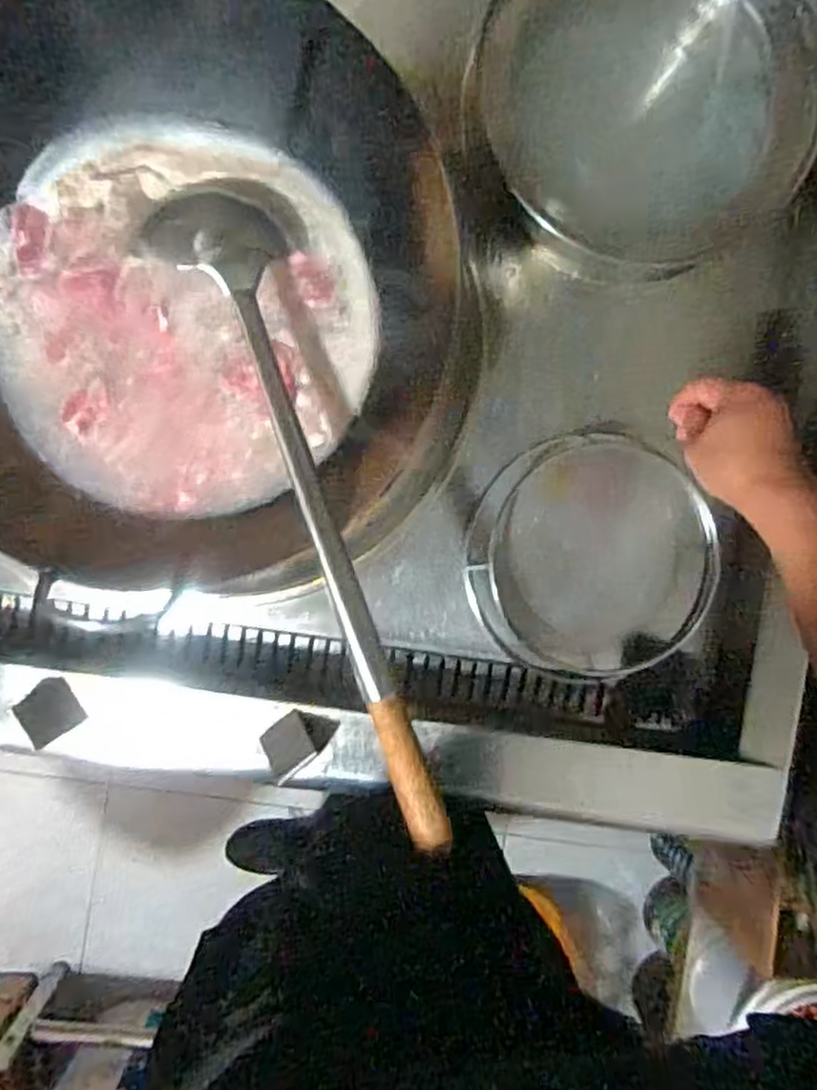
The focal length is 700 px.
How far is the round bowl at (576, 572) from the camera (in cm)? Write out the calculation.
Edges: (465, 557), (721, 557)
Physical size ≈ 25.1 cm
Apparent size = 721 - 465 = 256 px
Distance = focal length * physical size / apparent size = 700 * 25.1 / 256 = 68.6 cm
